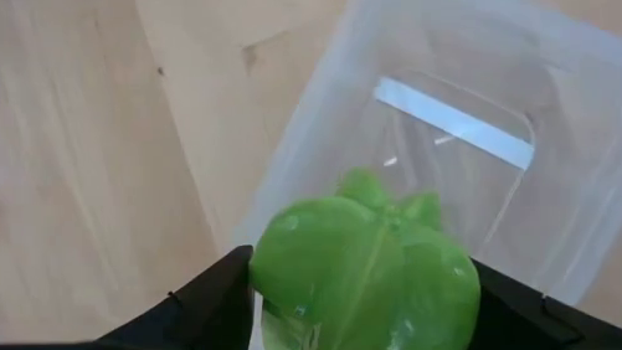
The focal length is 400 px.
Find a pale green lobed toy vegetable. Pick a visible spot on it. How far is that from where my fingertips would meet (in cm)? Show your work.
Where the fingertips would meet: at (342, 262), depth ≈ 10.9 cm
Pale green lobed toy vegetable: at (364, 277), depth ≈ 7.7 cm
Ahead = object depth − fingertip depth = 7.7 − 10.9 = -3.2 cm
Right of the fingertips ≈ 0.1 cm
Down from the fingertips ≈ -0.2 cm
Total distance = √(ahead² + right² + down²) = √((-3.2)² + 0.1² + (-0.2)²) = 3.2 cm
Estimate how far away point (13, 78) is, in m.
0.235
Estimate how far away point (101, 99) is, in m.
0.226
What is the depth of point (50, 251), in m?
0.233
